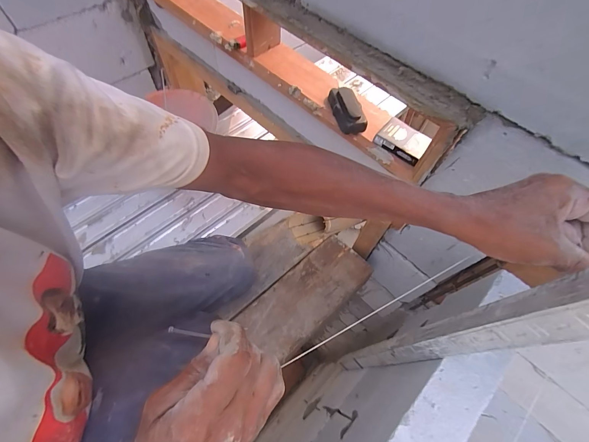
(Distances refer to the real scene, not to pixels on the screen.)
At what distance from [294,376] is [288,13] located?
7.401 feet

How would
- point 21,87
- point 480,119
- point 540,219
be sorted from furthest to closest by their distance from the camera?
1. point 480,119
2. point 540,219
3. point 21,87

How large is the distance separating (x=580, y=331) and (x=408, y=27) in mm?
372

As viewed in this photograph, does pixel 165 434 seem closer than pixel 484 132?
Yes

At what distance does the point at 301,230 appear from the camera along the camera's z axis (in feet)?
1.889

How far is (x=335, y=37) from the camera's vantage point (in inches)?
18.13

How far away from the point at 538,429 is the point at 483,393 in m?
0.602

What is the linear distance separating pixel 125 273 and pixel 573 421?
3.191 ft

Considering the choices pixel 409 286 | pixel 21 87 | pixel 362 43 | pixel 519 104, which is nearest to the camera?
pixel 21 87

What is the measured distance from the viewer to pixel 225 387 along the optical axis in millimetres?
211

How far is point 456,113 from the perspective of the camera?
1.311 ft

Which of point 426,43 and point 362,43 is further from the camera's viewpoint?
point 362,43

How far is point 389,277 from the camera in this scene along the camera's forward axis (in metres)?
0.790

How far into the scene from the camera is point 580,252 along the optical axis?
0.884ft

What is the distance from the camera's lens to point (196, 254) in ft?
1.990

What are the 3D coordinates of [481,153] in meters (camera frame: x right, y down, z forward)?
(0.263, -0.095, 0.417)

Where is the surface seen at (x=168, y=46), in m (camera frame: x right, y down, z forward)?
(-0.365, -0.507, 0.860)

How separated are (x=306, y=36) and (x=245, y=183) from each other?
305 mm

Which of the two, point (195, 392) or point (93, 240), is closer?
point (195, 392)

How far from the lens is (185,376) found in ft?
0.761

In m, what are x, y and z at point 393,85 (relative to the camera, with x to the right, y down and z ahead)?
(0.143, -0.195, 0.426)

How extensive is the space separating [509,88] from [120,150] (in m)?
0.411

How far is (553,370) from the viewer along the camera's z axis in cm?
58.3
